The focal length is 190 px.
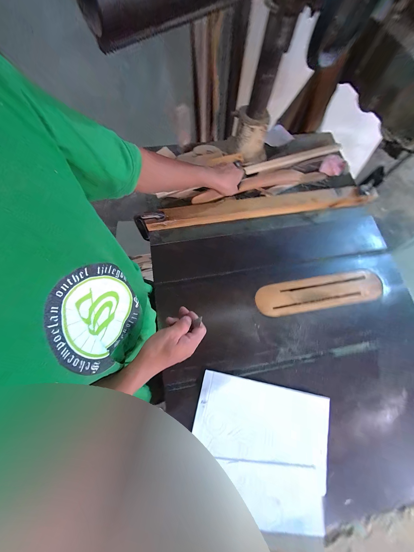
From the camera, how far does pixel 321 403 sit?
474mm

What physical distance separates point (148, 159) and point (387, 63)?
787mm

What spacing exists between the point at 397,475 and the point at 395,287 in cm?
46.9

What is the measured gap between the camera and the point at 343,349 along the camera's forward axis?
52.3cm

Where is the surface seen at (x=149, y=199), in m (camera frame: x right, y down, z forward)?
(-0.197, -0.264, 0.652)

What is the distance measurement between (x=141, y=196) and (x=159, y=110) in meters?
0.27

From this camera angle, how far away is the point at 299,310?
547mm

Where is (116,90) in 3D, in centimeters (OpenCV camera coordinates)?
(-29.0, -59.4, 60.7)

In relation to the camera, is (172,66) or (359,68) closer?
(172,66)

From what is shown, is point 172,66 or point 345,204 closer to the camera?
point 172,66

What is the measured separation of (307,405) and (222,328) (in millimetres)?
277

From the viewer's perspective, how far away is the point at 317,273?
0.59 metres

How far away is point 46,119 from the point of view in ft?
0.76

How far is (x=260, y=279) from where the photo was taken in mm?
574

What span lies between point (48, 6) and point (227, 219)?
690mm

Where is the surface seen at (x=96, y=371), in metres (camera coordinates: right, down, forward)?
(-0.147, 0.126, 0.251)

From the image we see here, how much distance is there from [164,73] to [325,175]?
589 mm

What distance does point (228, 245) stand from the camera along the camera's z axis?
60.9 centimetres

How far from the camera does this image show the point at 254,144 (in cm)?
62.7

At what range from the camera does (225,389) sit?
479 millimetres
